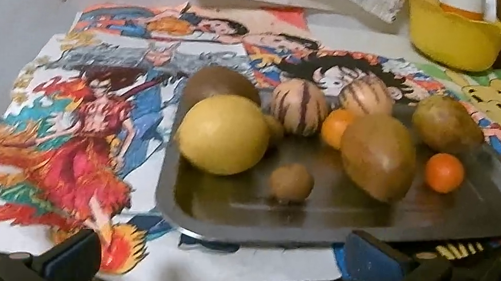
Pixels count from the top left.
Cropping away the half of the image with the yellow bowl seen at 460,43, which half would be kept, left or right? -> left
If the two vertical halves of the frame changed places, would the yellow bowl seen at 460,43 be found to the right of the centre line? -> no
